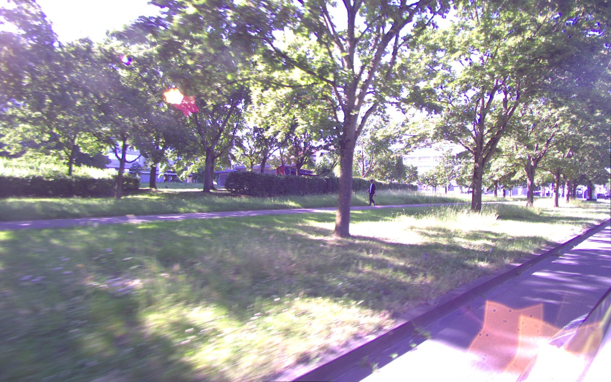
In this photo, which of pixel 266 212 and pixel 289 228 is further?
pixel 266 212

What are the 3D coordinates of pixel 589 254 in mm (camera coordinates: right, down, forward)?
(6701, 1508, 7356)

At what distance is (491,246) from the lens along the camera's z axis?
729 cm

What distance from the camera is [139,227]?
28.3 ft

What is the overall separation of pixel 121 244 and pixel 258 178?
1804 centimetres

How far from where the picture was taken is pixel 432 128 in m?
12.4

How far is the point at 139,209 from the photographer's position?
12.3m

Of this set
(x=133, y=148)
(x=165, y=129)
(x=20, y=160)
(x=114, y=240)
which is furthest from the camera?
(x=20, y=160)

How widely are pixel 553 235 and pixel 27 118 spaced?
25.0 m

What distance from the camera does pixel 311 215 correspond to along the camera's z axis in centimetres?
1251

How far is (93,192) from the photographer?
929 inches

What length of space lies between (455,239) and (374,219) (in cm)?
478

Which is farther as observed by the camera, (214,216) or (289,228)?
(214,216)

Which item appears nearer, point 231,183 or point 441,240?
point 441,240

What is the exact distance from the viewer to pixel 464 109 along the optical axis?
12.0 metres

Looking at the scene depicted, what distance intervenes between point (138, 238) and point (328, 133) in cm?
498

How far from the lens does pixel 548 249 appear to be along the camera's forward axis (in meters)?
7.33

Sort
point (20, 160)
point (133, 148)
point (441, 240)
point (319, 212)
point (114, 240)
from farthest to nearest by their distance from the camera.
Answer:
1. point (20, 160)
2. point (133, 148)
3. point (319, 212)
4. point (441, 240)
5. point (114, 240)

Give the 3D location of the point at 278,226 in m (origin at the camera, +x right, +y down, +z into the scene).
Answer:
(-0.71, 1.16, 9.70)

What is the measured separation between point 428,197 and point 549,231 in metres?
19.9

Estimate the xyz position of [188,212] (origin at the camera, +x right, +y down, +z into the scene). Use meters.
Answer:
(-4.72, 1.01, 13.25)

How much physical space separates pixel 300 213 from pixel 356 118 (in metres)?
6.18

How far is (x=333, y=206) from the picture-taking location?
61.8ft
